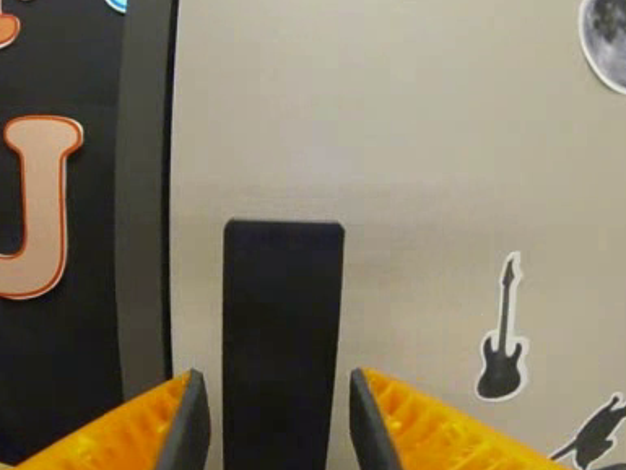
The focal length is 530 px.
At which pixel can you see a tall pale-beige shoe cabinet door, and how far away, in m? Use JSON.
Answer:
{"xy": [521, 199], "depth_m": 0.168}

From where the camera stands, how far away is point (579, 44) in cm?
15.9

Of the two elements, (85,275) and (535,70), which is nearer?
(535,70)

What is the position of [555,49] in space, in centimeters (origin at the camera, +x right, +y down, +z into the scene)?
(8.5, -6.9, 15.9)

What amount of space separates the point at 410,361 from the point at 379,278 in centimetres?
3.6

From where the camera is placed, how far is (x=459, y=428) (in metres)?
0.108

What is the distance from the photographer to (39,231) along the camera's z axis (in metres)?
0.650

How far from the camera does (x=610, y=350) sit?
18.2 cm

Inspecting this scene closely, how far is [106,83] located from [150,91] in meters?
0.536

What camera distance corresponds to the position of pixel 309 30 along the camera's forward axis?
0.156 m

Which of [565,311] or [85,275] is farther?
[85,275]

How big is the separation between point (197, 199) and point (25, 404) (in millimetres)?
742

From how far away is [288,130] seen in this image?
0.530 ft

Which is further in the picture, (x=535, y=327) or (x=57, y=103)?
(x=57, y=103)

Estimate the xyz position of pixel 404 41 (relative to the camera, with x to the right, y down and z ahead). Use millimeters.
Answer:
(30, -70, 157)

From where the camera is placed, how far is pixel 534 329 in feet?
0.581

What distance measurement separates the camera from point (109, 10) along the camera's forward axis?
614mm

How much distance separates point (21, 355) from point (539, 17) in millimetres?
786
